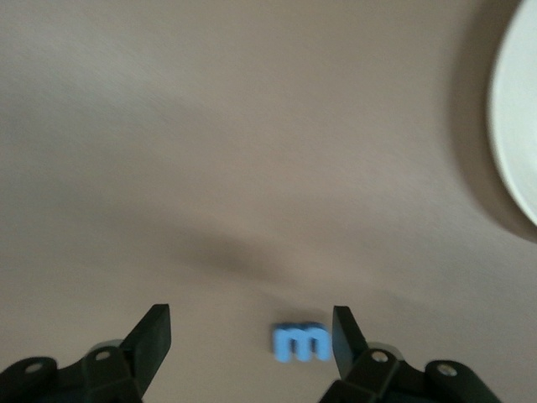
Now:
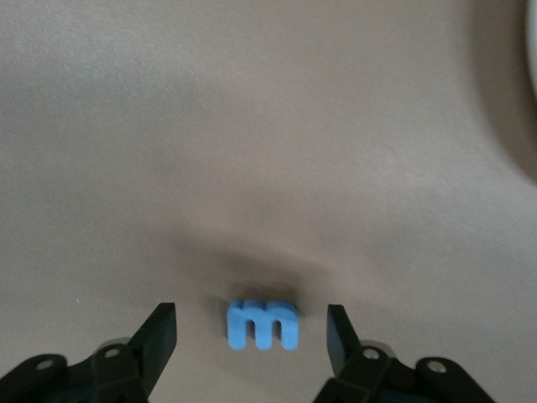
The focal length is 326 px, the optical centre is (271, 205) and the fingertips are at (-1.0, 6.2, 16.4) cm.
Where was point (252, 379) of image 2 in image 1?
[293, 385]
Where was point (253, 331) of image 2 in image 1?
[293, 347]
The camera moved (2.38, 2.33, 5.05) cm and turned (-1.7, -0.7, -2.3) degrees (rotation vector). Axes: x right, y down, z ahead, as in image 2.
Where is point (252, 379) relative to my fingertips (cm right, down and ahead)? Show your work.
Same point in image 1: (293, 385)
Lens distortion: small
Corrected for the turn = (293, 385) rotated by (1.7, 0.7, 2.3) degrees = (290, 374)
Disparity in x = 290 - 252 = 38 px
Pixels from centre = 290 - 271 = 19 px
Depth = (focal length * move right - pixels from centre * move ahead) / disparity = (326 * 2.38 - 19 * 5.05) / 38 = (775.88 - 95.95) / 38 = 679.93 / 38 = 17.9 cm
Right of the camera = (x - centre x) * depth / focal length = (252 - 271) * 17.9 / 326 = -1.0 cm
Down from the camera = (y - centre y) * depth / focal length = (379 - 205) * 17.9 / 326 = 9.6 cm
From the fingertips = (right, down, depth) - fingertips = (-1.0, 9.6, 17.9) - (-1.0, 6.2, 16.4) = (0.0, 3.4, 1.5) cm
If I closed now, would that point be between the fingertips? no
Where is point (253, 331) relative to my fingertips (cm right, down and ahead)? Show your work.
Same point in image 1: (293, 347)
Lens distortion: small
Corrected for the turn = (293, 347) rotated by (1.7, 0.7, 2.3) degrees = (291, 337)
Disparity in x = 291 - 253 = 38 px
Pixels from centre = 291 - 271 = 20 px
Depth = (focal length * move right - pixels from centre * move ahead) / disparity = (326 * 2.38 - 20 * 5.05) / 38 = (775.88 - 101) / 38 = 674.88 / 38 = 17.8 cm
Right of the camera = (x - centre x) * depth / focal length = (253 - 271) * 17.8 / 326 = -1.0 cm
Down from the camera = (y - centre y) * depth / focal length = (331 - 205) * 17.8 / 326 = 6.9 cm
From the fingertips = (right, down, depth) - fingertips = (-1.0, 6.9, 17.8) - (-1.0, 6.2, 16.4) = (0.0, 0.7, 1.4) cm
If I closed now, would that point be between the fingertips? maybe
